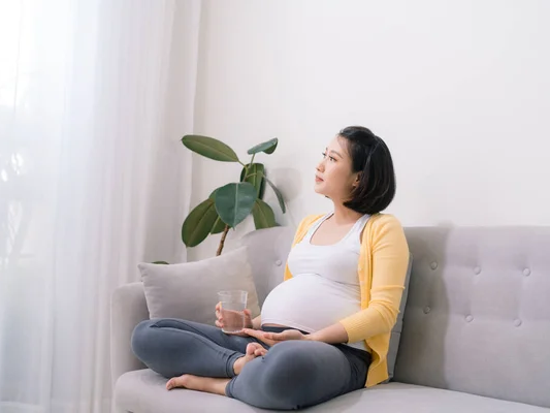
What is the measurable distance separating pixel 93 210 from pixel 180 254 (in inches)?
21.9

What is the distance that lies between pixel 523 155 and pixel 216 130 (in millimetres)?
1542

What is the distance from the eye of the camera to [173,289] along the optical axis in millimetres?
1972

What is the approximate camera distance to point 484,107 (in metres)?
2.11

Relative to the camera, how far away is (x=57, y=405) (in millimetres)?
2525

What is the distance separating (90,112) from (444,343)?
171 cm

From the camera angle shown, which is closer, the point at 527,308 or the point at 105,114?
the point at 527,308

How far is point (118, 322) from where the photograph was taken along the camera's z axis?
1.96 m

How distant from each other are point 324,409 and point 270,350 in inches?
7.3

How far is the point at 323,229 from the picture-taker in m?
2.09

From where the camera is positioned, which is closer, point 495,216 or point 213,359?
point 213,359

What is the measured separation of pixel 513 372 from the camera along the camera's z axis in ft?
5.44

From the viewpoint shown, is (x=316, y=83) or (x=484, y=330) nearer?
(x=484, y=330)

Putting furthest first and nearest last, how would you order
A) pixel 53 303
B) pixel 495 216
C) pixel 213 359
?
pixel 53 303, pixel 495 216, pixel 213 359

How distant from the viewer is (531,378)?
1625 millimetres

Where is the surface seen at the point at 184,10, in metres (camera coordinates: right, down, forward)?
(-0.44, -0.96, 3.10)

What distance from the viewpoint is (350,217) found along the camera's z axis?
6.71 ft

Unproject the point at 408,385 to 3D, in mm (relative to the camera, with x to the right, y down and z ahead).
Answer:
(380, 511, 1798)

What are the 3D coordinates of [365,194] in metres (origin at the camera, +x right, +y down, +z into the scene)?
(0.28, -0.04, 1.97)

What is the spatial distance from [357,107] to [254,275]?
0.77m

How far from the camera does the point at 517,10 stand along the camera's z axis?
2.05 meters

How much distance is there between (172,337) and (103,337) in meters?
1.04

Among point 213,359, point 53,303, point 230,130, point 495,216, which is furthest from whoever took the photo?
point 230,130
